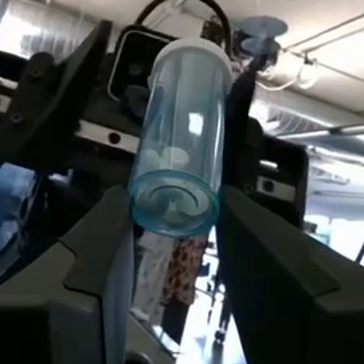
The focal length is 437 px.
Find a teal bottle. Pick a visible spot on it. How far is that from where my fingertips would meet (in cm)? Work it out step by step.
Where the fingertips would meet: at (170, 212), depth ≈ 11.0 cm
Teal bottle: at (178, 138), depth ≈ 10.8 cm
Ahead = object depth - fingertip depth = 10.8 - 11.0 = -0.2 cm
Right of the fingertips ≈ 0.2 cm
Down from the fingertips ≈ -1.8 cm
Straight-line distance = sqrt(ahead^2 + right^2 + down^2) = sqrt((-0.2)^2 + 0.2^2 + (-1.8)^2) = 1.8 cm
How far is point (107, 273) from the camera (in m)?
0.067
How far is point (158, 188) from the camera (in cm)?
9.6
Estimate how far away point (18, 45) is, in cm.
363.1
